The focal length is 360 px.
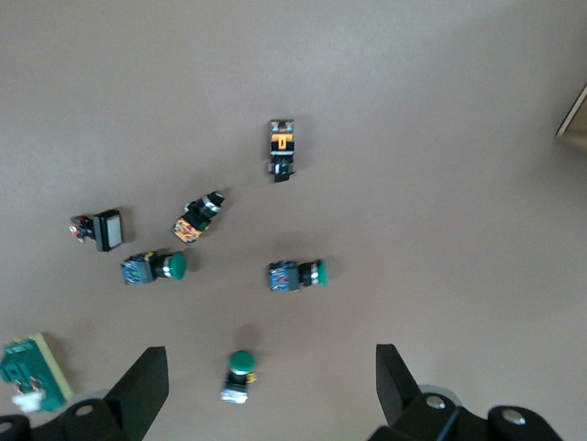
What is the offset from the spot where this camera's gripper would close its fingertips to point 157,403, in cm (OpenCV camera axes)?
(-4.3, 1.0, -2.8)

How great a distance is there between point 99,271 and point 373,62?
0.47 meters

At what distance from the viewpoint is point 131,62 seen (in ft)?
1.39

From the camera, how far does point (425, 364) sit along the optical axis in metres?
0.57

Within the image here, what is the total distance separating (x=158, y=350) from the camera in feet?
0.52

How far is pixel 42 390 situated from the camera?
1.699 ft

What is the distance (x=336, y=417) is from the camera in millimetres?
597

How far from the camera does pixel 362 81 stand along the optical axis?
0.44 meters

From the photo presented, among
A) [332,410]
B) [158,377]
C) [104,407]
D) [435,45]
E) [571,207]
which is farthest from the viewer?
[332,410]

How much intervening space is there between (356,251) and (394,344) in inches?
6.77

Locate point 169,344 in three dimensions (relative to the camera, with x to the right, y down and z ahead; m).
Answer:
(-0.196, 0.189, 0.546)

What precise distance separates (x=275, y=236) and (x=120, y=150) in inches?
9.12

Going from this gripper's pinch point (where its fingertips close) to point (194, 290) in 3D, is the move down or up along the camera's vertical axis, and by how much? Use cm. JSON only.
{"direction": "down", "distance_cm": 4.1}

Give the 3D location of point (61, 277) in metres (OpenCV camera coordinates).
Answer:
(-0.337, 0.081, 0.506)

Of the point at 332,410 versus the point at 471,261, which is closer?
the point at 471,261

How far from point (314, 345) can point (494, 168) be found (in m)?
0.36

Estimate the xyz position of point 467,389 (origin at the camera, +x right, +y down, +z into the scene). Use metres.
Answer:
(0.285, 0.277, 0.584)

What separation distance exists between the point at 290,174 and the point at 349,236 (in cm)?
12.5

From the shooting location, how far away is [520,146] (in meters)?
0.46

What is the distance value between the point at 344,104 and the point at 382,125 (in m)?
0.06

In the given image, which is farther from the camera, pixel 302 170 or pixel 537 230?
pixel 537 230

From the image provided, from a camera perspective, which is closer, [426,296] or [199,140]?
[199,140]

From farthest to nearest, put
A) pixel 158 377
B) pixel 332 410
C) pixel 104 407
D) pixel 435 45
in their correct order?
pixel 332 410 → pixel 435 45 → pixel 158 377 → pixel 104 407

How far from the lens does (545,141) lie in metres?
0.46

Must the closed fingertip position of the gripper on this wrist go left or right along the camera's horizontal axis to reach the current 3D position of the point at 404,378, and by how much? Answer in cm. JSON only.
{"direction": "right", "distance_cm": 4.8}

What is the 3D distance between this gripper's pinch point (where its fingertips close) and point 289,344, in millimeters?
408

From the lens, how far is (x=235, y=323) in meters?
0.54
